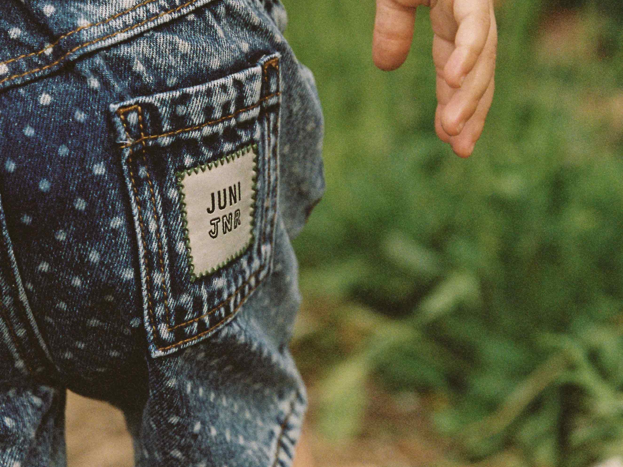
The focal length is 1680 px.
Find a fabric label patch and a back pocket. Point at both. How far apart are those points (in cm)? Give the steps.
Fabric label patch: at (219, 210), depth ≈ 56.9 cm
Back pocket: at (201, 198), depth ≈ 56.1 cm
Gap in the image plane ≈ 0.7 cm
Depth gap = 56.9 - 56.1 = 0.8 cm
Straight-line distance = √(gap in the image plane² + depth gap²) = √(0.7² + 0.8²) = 1.1 cm
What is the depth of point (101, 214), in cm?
54.8
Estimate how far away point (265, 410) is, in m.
0.641
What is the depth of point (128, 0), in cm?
55.0
